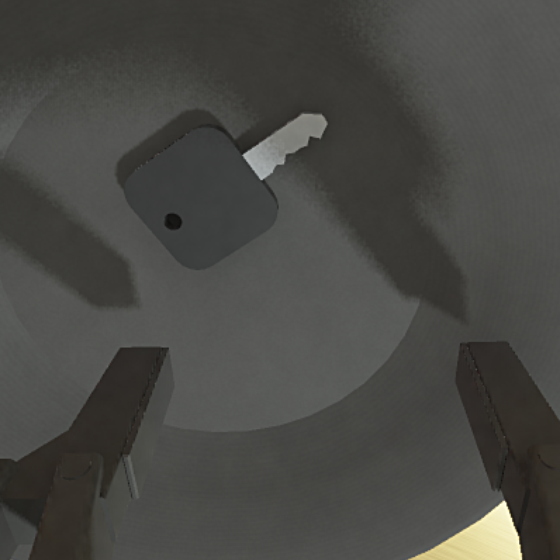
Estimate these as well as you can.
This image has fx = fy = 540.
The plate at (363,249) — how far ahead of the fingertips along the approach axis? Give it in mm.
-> 16 mm
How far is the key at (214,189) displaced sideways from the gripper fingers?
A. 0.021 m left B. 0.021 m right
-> A
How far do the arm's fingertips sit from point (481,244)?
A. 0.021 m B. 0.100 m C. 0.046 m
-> C
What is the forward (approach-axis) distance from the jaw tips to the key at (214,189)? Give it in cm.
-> 1.3 cm
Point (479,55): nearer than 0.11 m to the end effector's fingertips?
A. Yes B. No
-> A
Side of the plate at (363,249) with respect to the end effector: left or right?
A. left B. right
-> B
